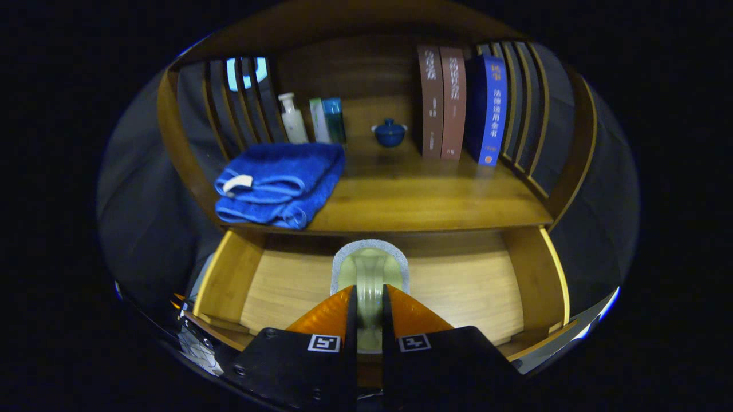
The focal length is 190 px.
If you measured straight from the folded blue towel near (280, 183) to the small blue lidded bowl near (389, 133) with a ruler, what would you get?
Best guess: 23.7cm.
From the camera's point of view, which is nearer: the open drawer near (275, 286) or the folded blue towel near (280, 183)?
The nearer one is the folded blue towel.
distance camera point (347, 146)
Roughly 41.0cm.
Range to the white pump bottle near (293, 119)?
Around 32.4cm.
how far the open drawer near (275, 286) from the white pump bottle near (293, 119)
Straight line: 38.1cm.
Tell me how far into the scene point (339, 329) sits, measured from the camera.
I'd estimate 7.7cm.
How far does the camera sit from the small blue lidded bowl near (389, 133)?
33.7cm from the camera.
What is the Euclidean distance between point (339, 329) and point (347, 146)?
My estimate is 41.6cm.
